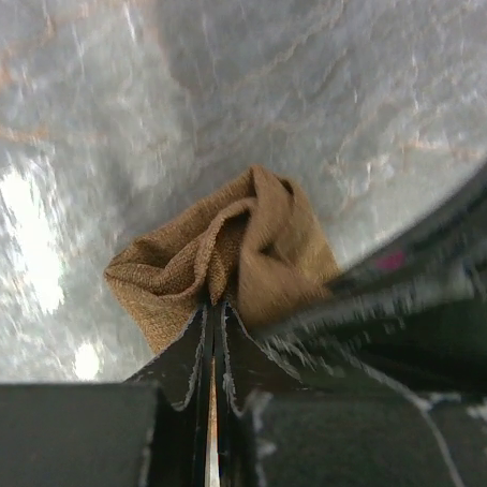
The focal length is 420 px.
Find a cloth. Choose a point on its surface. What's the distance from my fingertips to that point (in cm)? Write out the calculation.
Where the fingertips would meet: at (214, 311), depth ≈ 14.9 cm
Cloth: at (250, 241), depth ≈ 13.7 cm
Forward = object depth - fingertip depth = 13.7 - 14.9 = -1.2 cm
Right of the fingertips ≈ 1.2 cm
Down from the fingertips ≈ -2.4 cm
Distance = √(forward² + right² + down²) = √((-1.2)² + 1.2² + (-2.4)²) = 2.9 cm
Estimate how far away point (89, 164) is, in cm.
14.9
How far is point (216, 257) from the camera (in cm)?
13.9
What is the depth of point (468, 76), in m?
0.17
